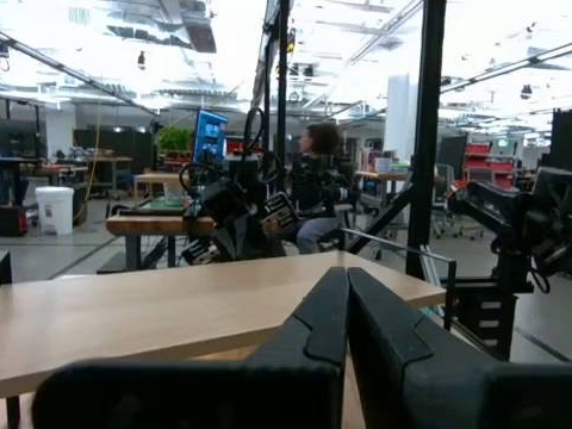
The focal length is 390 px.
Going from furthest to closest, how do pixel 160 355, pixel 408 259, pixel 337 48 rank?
pixel 337 48 → pixel 408 259 → pixel 160 355

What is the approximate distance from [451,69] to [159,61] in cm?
370.0

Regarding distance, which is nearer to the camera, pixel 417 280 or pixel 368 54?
pixel 417 280

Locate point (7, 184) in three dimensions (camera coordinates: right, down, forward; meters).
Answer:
(-3.728, -0.407, 5.436)

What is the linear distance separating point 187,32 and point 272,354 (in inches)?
216.24

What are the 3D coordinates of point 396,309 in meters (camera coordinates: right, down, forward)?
(0.022, 0.019, 0.076)

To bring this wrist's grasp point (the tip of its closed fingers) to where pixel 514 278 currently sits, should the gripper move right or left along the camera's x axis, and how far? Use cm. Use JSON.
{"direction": "right", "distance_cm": 50.8}

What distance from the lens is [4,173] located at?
213.52 inches

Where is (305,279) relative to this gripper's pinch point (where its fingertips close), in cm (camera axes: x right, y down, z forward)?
(0.5, 5.4, 32.9)

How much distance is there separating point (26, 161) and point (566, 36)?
674.5cm

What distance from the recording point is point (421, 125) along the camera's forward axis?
2.490 feet

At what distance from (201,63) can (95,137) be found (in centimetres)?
175.1

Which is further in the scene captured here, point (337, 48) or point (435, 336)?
point (337, 48)

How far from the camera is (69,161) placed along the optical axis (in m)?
5.50

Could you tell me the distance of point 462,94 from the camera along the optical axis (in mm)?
4702

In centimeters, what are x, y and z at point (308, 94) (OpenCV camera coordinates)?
(30.2, -158.8, 512.6)

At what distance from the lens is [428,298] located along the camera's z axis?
1.320 feet

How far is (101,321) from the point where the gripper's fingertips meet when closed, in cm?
27.1

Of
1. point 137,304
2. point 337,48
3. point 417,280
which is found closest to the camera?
point 137,304

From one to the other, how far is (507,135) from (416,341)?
5.96 metres

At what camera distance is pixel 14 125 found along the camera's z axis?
5.34 meters

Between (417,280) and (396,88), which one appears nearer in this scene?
(417,280)

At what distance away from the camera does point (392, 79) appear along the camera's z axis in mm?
4892

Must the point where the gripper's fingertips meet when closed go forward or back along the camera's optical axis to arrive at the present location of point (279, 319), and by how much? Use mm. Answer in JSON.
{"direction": "forward", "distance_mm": 225}

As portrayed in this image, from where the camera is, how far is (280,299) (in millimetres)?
378

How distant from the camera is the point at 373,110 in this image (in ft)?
17.04

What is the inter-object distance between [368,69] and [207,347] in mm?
5219
